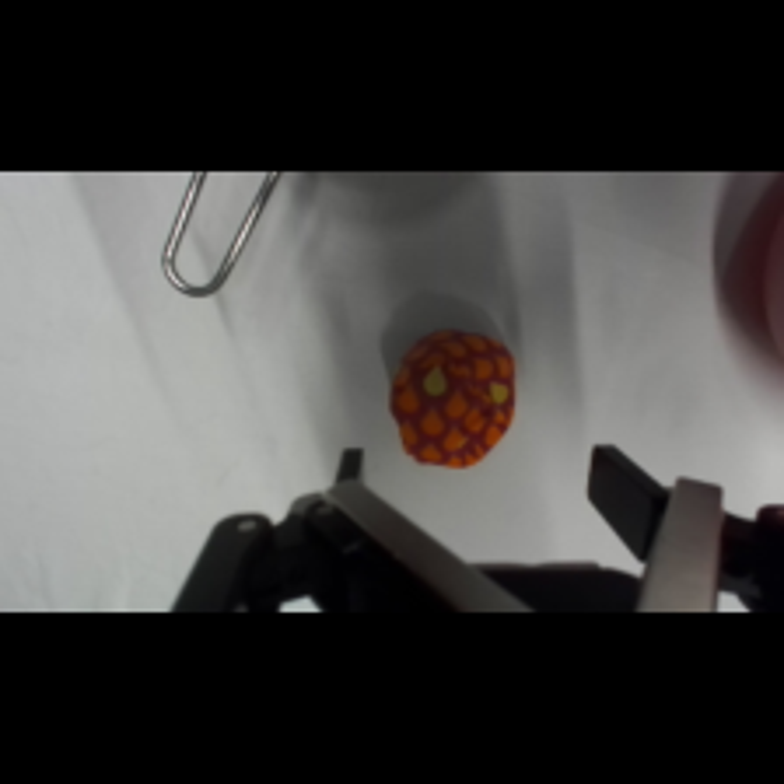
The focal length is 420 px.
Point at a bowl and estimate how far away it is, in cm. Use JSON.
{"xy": [761, 264], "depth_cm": 21.9}
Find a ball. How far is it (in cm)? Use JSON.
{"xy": [453, 400], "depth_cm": 19.2}
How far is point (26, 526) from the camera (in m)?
0.28
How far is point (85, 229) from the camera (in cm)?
22.5
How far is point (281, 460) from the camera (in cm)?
26.3
